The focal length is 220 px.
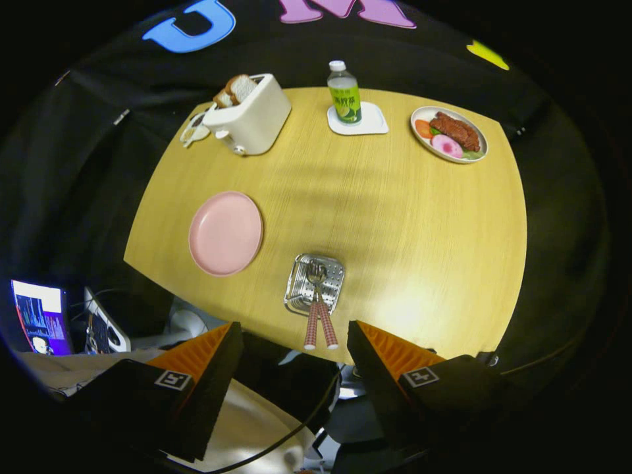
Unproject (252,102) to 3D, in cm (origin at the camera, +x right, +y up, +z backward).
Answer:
(-12.2, 32.3, -34.9)

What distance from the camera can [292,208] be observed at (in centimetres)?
43.9

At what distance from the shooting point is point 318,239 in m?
0.411

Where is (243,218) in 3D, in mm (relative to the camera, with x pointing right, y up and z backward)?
(-157, 47, -453)

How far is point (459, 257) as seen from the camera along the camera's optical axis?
0.343 m

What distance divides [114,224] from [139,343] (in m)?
0.892

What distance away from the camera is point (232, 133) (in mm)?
387

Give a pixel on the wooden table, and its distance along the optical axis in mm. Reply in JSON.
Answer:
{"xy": [396, 217], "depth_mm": 388}

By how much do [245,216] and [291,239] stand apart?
0.121 meters

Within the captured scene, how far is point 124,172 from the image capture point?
69.7 centimetres

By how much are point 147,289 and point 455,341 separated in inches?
62.38

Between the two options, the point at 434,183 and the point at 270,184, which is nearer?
the point at 434,183

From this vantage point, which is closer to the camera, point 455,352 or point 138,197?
point 455,352

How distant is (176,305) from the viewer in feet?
4.461

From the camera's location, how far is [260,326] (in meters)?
0.404

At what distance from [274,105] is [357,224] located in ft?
1.250

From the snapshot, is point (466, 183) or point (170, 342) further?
point (170, 342)

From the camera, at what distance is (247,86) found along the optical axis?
346 mm
